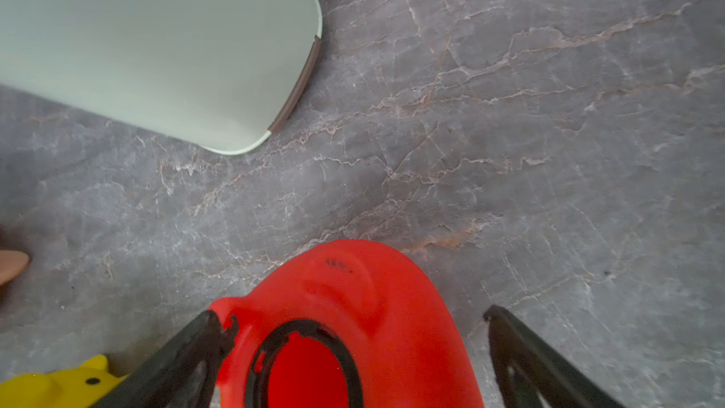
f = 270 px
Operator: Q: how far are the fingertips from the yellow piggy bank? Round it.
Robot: 0.20 m
